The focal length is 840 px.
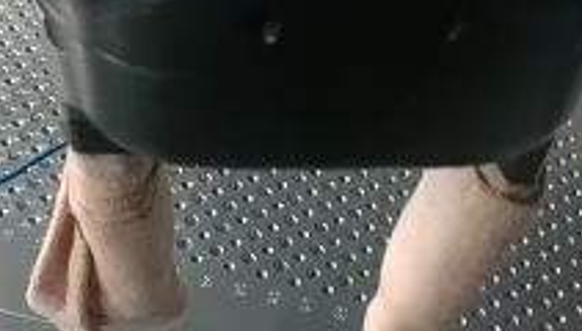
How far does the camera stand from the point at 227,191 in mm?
537

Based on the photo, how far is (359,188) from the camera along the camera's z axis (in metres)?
0.561

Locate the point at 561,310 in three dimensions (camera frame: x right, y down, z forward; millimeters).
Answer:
(163, 88, 511)

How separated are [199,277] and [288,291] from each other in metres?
0.052

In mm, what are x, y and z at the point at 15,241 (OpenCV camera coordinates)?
(-159, 43, 474)

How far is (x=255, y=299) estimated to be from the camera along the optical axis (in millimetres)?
475

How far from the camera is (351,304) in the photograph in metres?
0.485

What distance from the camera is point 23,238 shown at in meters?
0.476

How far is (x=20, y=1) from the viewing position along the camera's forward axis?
651 mm

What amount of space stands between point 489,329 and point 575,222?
0.124 meters

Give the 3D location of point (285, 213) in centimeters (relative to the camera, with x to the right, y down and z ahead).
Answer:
(-0.3, 3.1, 53.1)

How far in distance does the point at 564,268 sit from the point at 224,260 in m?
0.217

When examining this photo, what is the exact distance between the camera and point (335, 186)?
1.831ft

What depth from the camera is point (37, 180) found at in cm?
51.4

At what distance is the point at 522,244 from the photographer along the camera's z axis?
551mm
